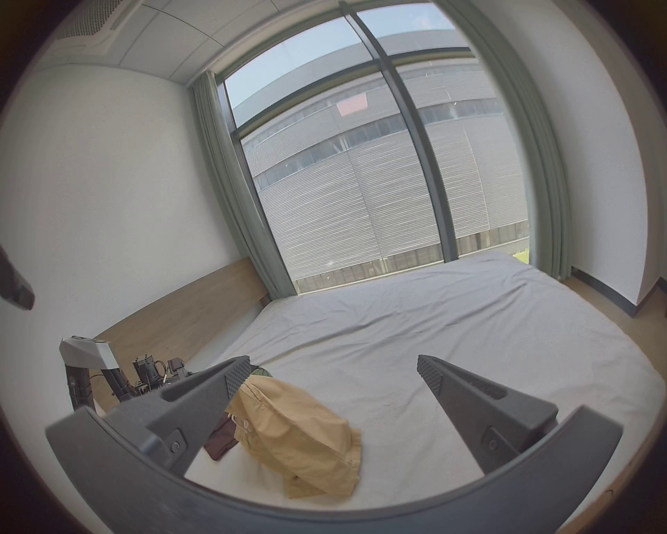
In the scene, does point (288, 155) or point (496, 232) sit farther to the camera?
point (288, 155)

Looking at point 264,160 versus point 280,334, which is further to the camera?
point 264,160

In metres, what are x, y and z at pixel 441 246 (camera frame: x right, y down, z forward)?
(0.849, -0.161, 1.278)

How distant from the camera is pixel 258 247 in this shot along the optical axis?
4.800ft

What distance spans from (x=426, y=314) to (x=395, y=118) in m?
1.382

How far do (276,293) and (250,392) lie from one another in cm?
130.8

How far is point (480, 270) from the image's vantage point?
88.8 centimetres

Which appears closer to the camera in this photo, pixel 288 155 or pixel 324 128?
pixel 324 128

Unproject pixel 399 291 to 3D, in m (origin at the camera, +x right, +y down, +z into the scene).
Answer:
(0.404, 0.147, 1.055)

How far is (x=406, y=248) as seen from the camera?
1377 mm

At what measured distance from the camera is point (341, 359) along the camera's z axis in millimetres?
687

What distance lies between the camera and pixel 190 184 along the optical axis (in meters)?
1.159

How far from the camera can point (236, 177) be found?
1291 mm

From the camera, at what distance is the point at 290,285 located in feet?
5.240

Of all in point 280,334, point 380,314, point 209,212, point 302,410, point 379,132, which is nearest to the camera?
point 302,410

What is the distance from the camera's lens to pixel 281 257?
64.15 inches

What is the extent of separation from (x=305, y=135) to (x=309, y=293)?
4.398 feet

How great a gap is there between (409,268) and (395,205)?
0.518 metres

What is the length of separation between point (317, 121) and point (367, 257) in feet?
3.953

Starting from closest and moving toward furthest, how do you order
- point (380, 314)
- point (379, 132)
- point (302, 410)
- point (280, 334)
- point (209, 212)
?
1. point (302, 410)
2. point (380, 314)
3. point (280, 334)
4. point (379, 132)
5. point (209, 212)

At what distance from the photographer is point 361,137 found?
3.894 ft

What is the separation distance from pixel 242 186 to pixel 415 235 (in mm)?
1454

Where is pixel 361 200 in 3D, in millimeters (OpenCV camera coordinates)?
(216, -515, 1344)
